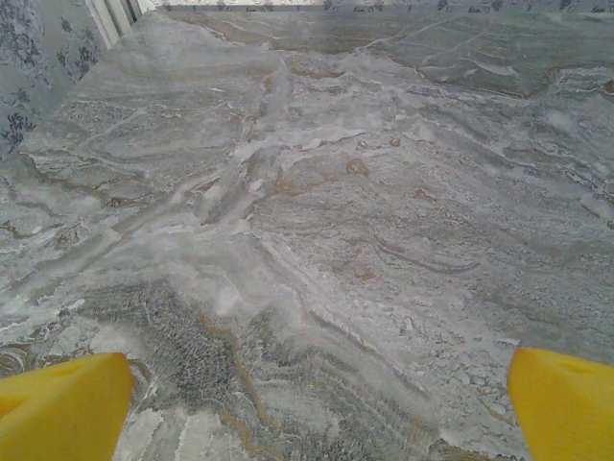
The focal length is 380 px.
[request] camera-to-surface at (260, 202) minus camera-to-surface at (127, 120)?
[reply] -5.8cm
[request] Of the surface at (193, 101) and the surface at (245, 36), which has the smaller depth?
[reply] The surface at (193, 101)
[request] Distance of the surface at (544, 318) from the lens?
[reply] 16.2cm
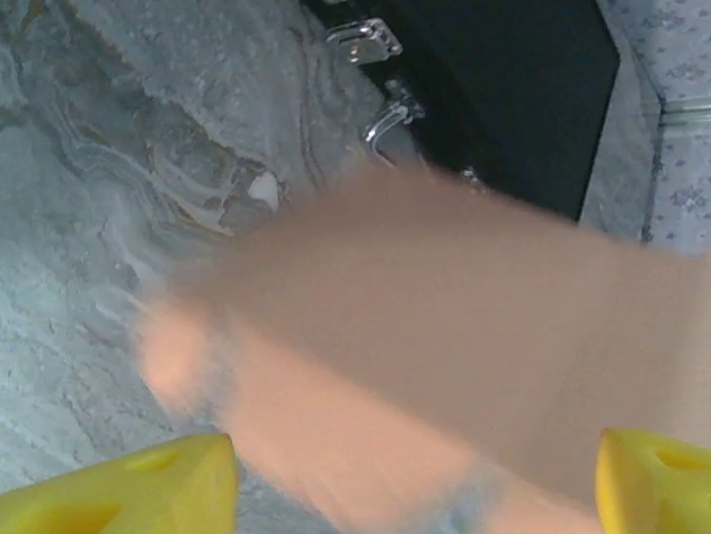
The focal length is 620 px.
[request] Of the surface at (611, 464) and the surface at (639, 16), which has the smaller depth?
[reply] The surface at (611, 464)
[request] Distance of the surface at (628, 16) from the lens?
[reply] 73.2cm
